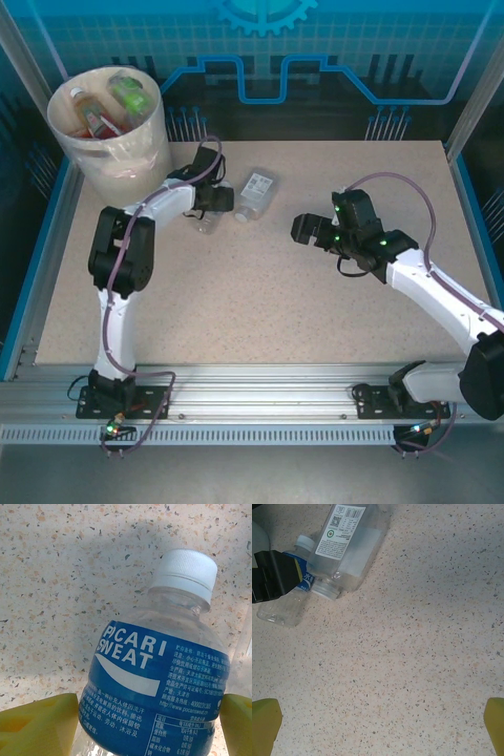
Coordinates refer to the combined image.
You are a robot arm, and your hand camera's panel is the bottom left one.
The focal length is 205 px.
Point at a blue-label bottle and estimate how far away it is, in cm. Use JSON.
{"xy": [157, 682], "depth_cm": 7.6}
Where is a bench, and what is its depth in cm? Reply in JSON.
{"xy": [57, 582], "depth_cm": 13.6}
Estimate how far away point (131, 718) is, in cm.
7.4
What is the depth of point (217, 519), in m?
0.14
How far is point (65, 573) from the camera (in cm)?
13.7
